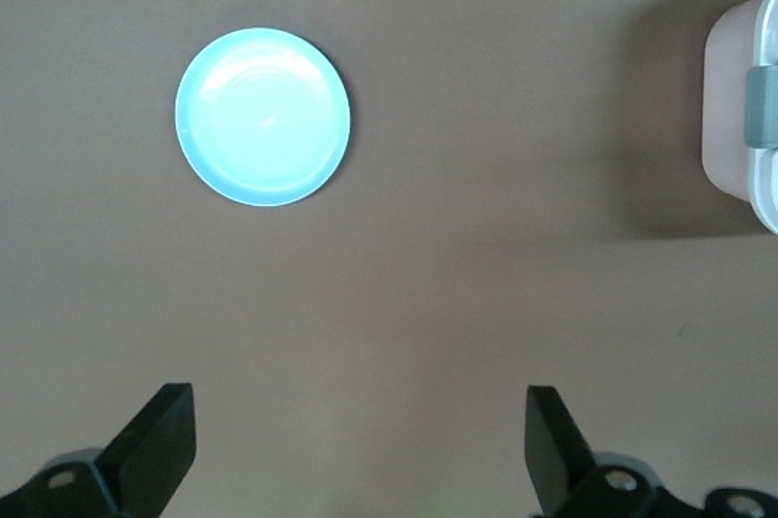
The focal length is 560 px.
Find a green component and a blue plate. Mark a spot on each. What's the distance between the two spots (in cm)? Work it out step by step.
Green component: at (772, 86), depth: about 43.4 cm
Blue plate: at (263, 115), depth: about 59.5 cm
Difference across the image: about 43.3 cm
Depth difference = 59.5 - 43.4 = 16.1 cm
Distance = sqrt(difference across the image^2 + depth difference^2) = sqrt(43.3^2 + 16.1^2) = 46.2 cm
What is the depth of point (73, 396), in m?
0.68
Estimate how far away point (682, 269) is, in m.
0.62
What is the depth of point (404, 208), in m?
0.62
